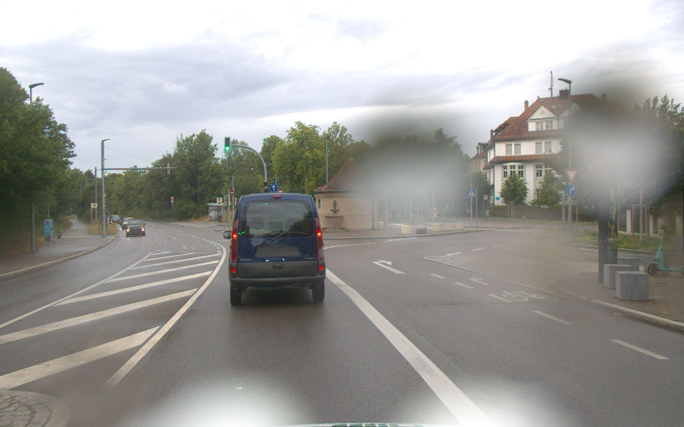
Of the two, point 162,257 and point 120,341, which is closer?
point 120,341

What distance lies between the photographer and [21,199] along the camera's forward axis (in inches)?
1028

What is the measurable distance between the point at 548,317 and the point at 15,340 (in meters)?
7.43

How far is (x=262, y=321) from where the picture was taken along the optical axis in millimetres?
8504

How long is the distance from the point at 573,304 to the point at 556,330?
2.72 meters

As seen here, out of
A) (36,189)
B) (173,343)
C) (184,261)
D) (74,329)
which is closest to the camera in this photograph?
(173,343)

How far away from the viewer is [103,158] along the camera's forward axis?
50.3 meters

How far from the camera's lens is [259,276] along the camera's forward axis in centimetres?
891

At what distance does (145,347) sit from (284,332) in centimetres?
169

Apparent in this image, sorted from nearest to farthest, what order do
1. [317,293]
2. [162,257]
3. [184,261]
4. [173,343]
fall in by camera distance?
1. [173,343]
2. [317,293]
3. [184,261]
4. [162,257]

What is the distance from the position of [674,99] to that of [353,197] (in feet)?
77.3

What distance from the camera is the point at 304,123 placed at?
242 ft

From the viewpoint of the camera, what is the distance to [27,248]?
28586 millimetres

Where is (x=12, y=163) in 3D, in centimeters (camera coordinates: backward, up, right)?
(-2594, 199, -1512)

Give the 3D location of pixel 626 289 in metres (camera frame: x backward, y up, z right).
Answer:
(-9.96, -1.30, 4.83)

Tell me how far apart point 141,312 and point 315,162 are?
6220cm

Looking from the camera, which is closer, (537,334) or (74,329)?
(537,334)

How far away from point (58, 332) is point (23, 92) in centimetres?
2359

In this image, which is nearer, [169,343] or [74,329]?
[169,343]

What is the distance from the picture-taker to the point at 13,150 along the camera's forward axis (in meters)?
25.8

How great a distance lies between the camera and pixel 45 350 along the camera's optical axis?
268 inches

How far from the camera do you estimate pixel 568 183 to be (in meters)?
34.6

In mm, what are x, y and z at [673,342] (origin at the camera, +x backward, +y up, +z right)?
(-7070, -1552, 4004)
